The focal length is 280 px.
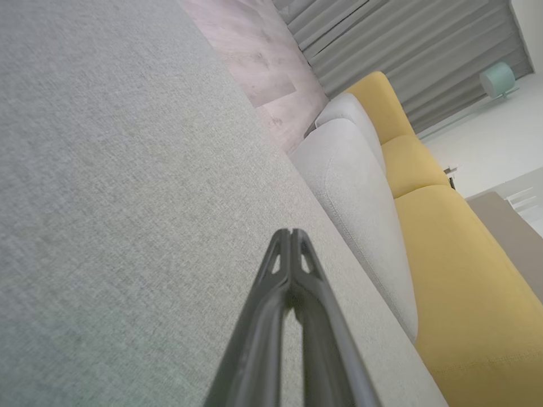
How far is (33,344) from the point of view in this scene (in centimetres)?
9.9

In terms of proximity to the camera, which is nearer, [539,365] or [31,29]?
[31,29]

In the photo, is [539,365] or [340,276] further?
[539,365]

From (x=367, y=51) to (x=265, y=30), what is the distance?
4.852 ft

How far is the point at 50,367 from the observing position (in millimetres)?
100

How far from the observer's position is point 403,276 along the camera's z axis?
2.461 ft

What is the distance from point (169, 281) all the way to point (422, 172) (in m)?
1.835

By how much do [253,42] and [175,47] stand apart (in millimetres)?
1783

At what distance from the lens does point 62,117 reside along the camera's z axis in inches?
5.74

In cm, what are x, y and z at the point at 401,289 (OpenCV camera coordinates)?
(34.7, 22.8, 70.5)

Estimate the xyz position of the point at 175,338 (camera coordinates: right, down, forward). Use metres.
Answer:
(-0.048, 0.068, 0.138)

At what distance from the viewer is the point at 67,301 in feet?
0.368

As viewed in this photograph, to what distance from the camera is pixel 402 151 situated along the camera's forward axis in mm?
2166

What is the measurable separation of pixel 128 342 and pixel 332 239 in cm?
29.5

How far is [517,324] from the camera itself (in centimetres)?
66.2

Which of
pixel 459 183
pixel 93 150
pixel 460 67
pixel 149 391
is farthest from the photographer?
pixel 460 67

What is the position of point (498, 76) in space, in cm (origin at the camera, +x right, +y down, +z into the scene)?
(210.9, -119.2, 243.1)

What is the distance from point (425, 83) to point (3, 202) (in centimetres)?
376.4

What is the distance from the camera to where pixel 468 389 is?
673 mm

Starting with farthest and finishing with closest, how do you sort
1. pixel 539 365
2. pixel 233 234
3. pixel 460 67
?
pixel 460 67 > pixel 539 365 > pixel 233 234

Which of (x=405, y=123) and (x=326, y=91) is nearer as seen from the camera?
(x=405, y=123)

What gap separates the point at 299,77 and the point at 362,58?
44.54 inches

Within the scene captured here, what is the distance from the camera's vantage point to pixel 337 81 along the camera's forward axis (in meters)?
3.309
